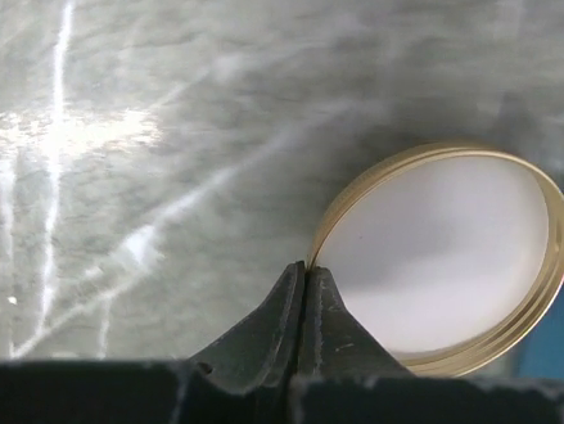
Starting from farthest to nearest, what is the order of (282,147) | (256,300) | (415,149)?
(256,300)
(282,147)
(415,149)

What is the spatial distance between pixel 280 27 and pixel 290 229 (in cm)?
6.5

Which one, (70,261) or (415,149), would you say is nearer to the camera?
(415,149)

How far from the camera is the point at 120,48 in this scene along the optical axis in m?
0.139

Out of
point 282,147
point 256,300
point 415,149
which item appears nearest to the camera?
point 415,149

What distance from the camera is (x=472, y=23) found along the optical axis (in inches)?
5.55

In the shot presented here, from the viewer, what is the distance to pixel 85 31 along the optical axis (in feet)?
0.446

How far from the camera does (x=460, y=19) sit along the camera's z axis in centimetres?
14.0

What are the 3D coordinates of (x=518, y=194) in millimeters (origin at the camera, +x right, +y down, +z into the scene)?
(71, -5, 146)

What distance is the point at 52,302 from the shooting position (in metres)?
0.177

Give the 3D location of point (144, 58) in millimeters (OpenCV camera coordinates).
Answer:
(-37, -42, 140)

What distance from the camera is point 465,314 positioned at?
0.549 ft

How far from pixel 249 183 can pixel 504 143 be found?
0.085 m

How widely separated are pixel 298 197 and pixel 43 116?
77mm

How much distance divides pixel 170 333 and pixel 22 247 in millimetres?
57

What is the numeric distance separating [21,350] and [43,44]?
0.359 feet

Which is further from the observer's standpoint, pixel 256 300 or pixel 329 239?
pixel 256 300

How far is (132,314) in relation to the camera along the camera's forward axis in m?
0.182

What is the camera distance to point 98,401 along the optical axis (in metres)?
0.033

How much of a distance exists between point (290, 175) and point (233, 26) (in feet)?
0.156

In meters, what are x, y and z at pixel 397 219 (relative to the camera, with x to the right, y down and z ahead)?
(0.033, 0.002, 0.143)

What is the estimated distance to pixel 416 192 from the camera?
0.454ft

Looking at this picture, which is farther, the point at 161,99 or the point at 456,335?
the point at 456,335
